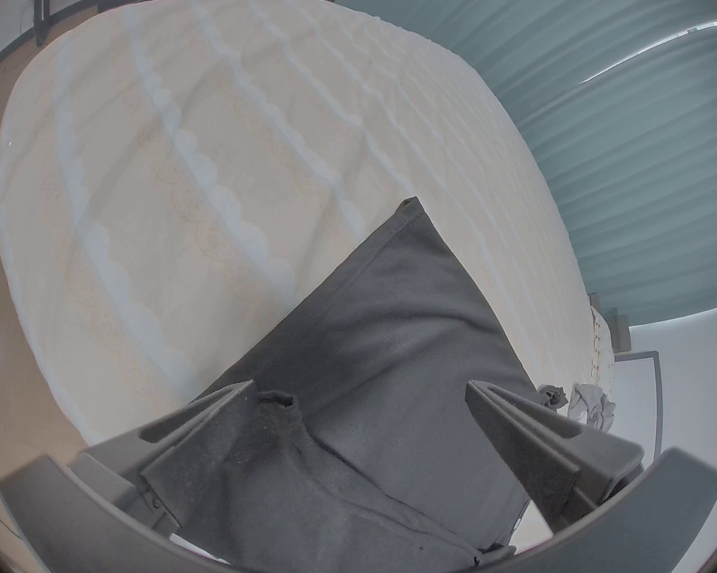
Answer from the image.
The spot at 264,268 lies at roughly 129 mm from the camera.
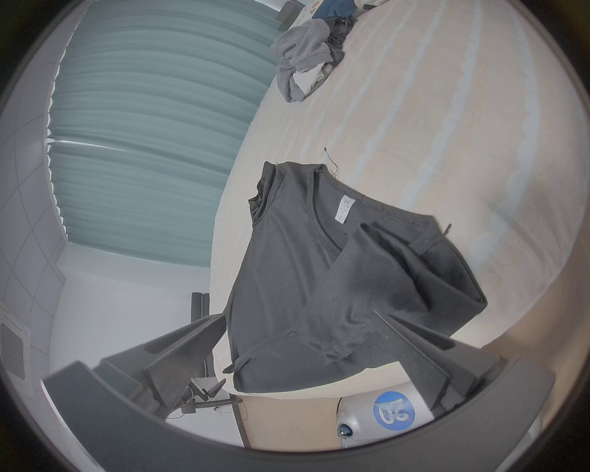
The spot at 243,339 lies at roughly 374 mm from the camera.
